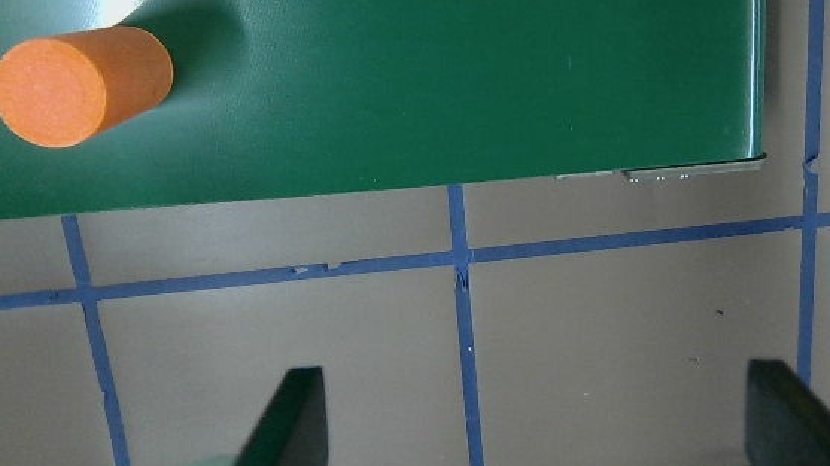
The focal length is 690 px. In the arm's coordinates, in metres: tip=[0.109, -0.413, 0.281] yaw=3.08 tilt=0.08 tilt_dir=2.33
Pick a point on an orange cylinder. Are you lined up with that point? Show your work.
Orange cylinder: pixel (70, 85)
Going straight down, the gripper lands at: (481, 176)
Error right in the picture ≈ -0.169 m
Error up in the picture ≈ 0.060 m
Picture right, in the arm's axes = (cos(yaw), sin(yaw)) = (cos(3.08), sin(3.08)) = (-0.998, 0.062)
Picture up, in the arm's axes = (-sin(yaw), cos(yaw)) = (-0.062, -0.998)
Move = error right × picture right + error up × picture up = -0.169 × (-0.998, 0.062) + 0.060 × (-0.062, -0.998) = (0.165, -0.070) m
Target = tip + move = (0.109, -0.413) + (0.165, -0.070) = (0.274, -0.483) m
Distance to move = √(0.165² + (-0.070)²) = 0.179 m
Lined up (within 0.02 m)? 0.179 ≥ 0.02, so no
